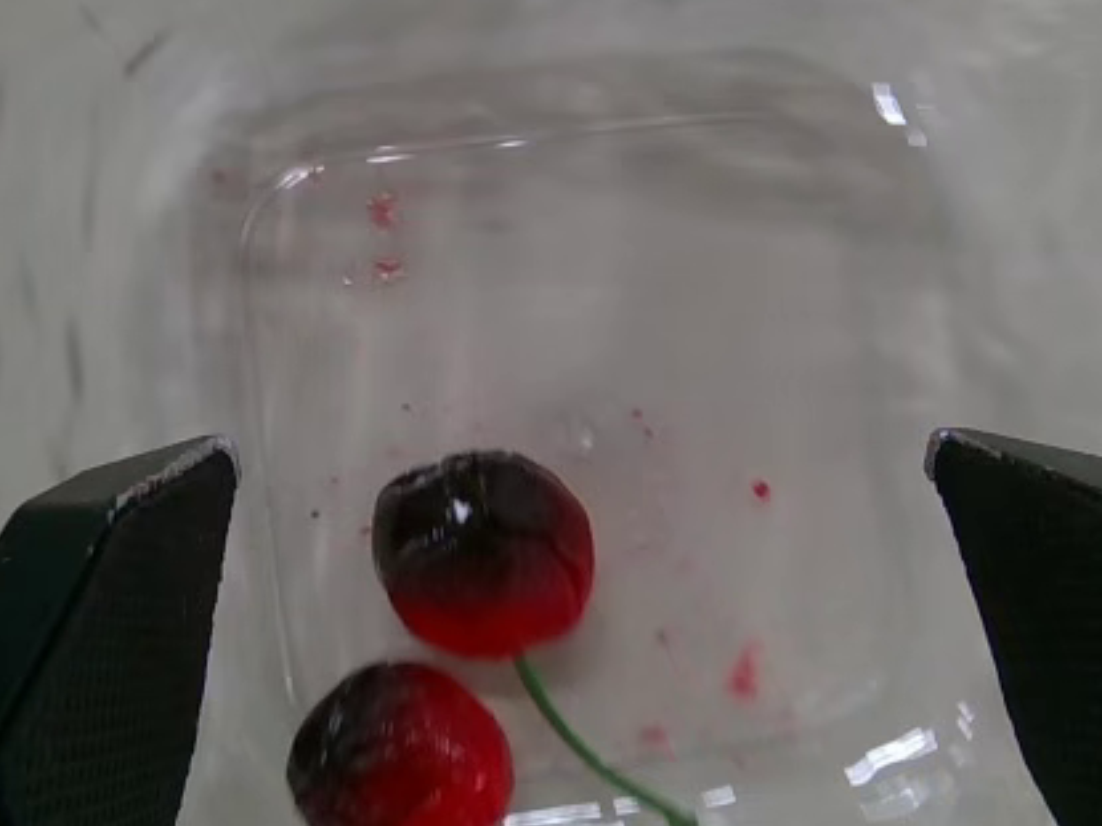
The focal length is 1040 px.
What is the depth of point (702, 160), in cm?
17.6
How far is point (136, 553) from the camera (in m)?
0.076
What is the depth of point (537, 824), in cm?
16.5
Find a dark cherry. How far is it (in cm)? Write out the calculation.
Position in the image: (479, 537)
Edges: (385, 592), (584, 517)
Size in the image = √((584 - 385)² + (592 - 517)²) = 213 px
Physical size ≈ 3.1 cm
Depth = focal length × physical size / size in the image = 1040 × 3.1 / 213 = 15.1 cm
